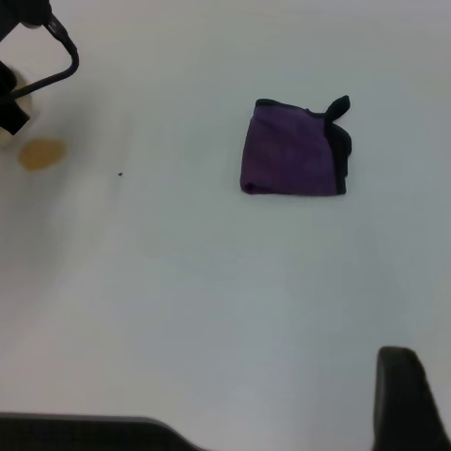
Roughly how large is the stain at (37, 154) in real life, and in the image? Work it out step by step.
Real size ≈ 4.9 cm
Edge pixels: (17, 158), (64, 149)
Apparent size = √((64 - 17)² + (158 - 149)²) = 48 px
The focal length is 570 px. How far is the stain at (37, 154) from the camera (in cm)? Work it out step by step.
Depth = focal length × real size / apparent size = 570 × 4.9 / 48 = 58.2 cm
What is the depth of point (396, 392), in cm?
10.2
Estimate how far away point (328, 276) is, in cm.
54.1
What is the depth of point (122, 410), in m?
0.472
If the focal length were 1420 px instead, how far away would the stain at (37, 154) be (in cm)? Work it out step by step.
Depth = focal length × real size / apparent size = 1420 × 4.9 / 48 = 145.0 cm
